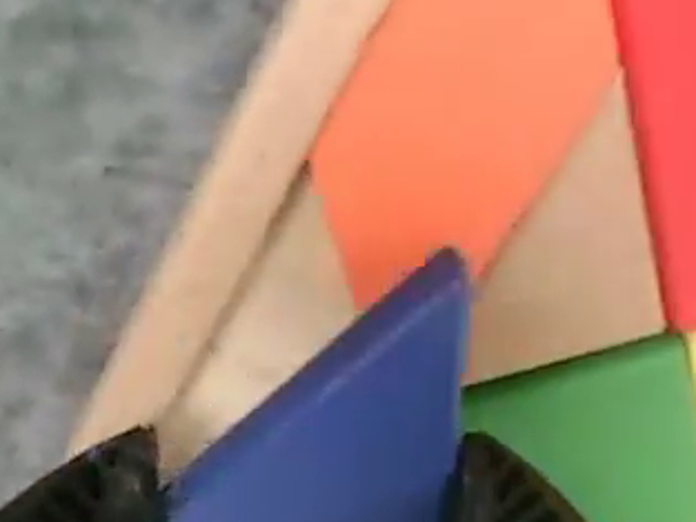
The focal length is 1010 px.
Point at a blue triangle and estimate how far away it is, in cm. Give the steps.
Position in the image: (303, 514)
Opposite edges: (186, 472), (438, 500)
Size in pixels = sqrt((438 - 186)^2 + (500 - 472)^2) = 254 px
Real size: about 3.0 cm
Depth = focal length * real size / size in pixels = 1010 * 3.0 / 254 = 11.9 cm
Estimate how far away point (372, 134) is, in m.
0.115
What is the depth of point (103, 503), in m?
0.110
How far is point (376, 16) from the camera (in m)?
0.109
